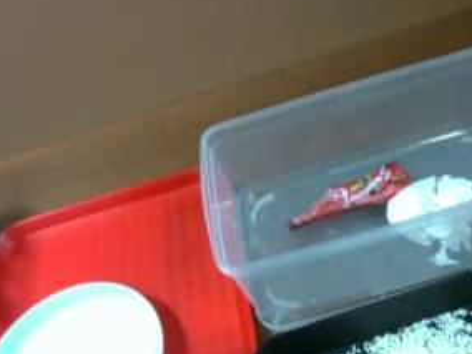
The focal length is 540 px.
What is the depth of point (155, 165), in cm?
67.0
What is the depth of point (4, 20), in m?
0.608
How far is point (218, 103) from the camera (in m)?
0.715
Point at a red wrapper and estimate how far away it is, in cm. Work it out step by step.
Position in the image: (366, 191)
Edges: (287, 226), (406, 174)
Apparent size = √((406 − 287)² + (226 − 174)²) = 130 px
Physical size ≈ 13.3 cm
Depth = focal length × physical size / apparent size = 540 × 13.3 / 130 = 55.2 cm
